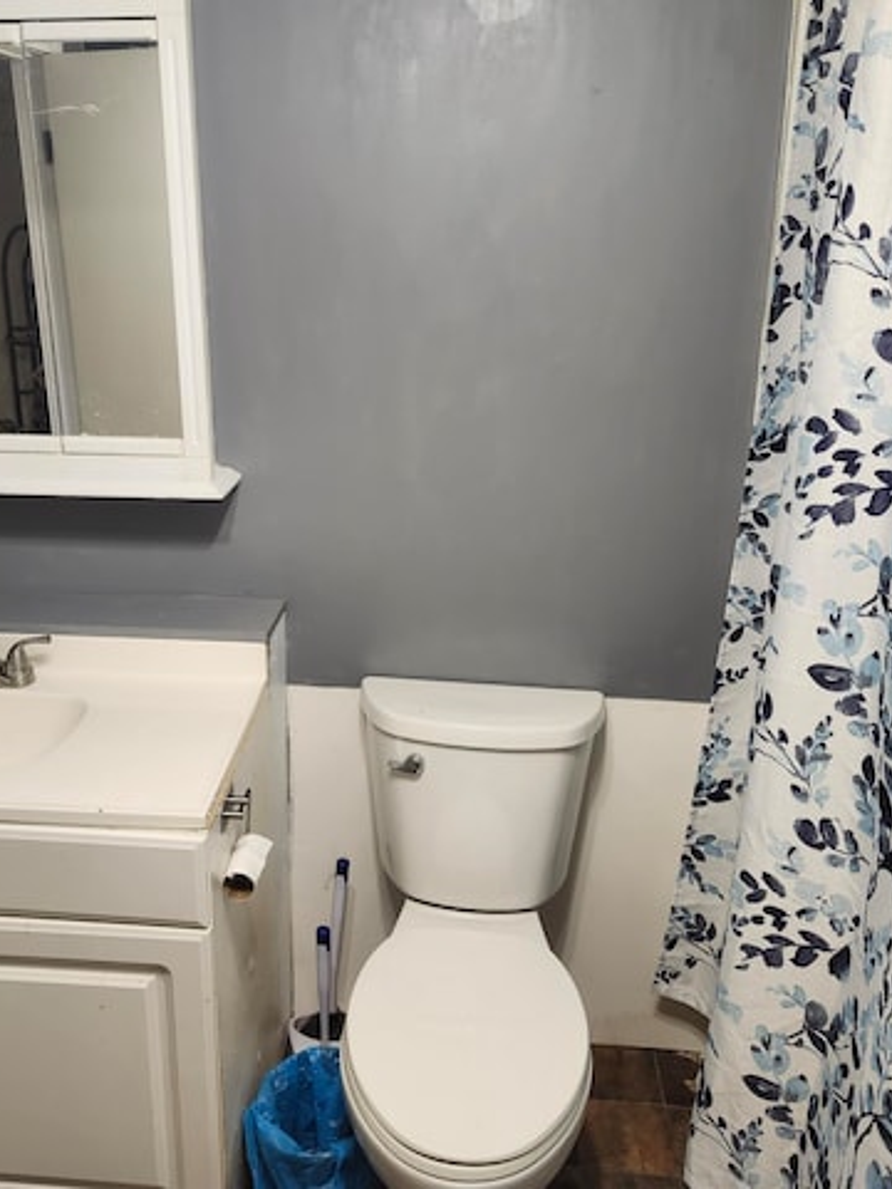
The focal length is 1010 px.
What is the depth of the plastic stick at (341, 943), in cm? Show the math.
Opposite edges: (343, 856), (333, 1010)
Actual span: about 30.1 cm
Span in the image = sqrt((343 - 333)^2 + (1010 - 856)^2) = 154 px
Depth = focal length * actual span / span in the image = 1010 * 30.1 / 154 = 197.4 cm
